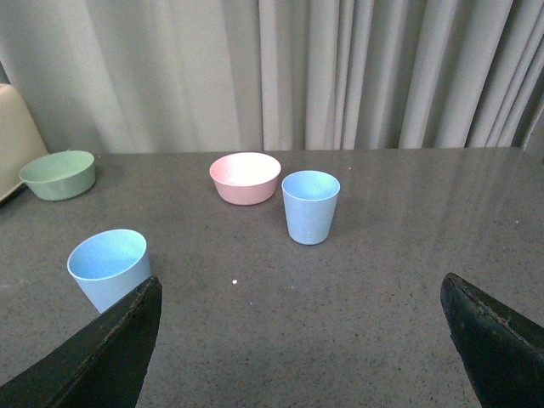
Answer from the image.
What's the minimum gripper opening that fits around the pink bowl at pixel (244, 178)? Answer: About 114 millimetres.
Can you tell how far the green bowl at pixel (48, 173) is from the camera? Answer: About 632 millimetres.
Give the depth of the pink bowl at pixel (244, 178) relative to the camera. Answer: About 629 millimetres.
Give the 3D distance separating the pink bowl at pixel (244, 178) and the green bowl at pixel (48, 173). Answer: About 371 millimetres.
